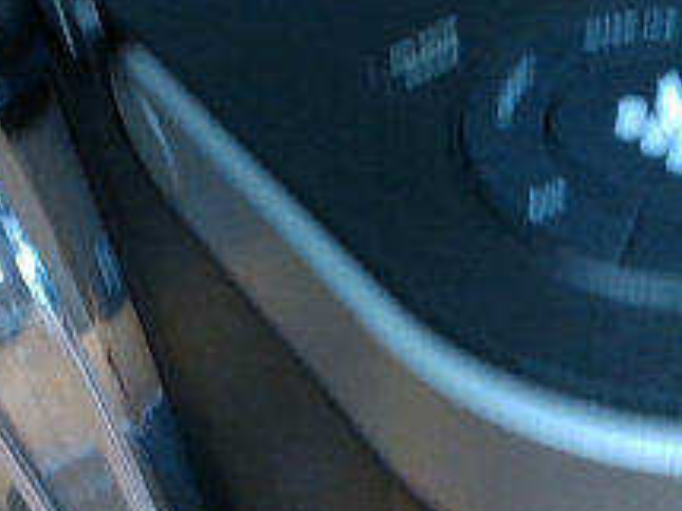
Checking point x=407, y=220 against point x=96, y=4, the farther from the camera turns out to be point x=96, y=4.
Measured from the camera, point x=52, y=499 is 0.231 m away.
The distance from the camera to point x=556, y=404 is 0.122 m.
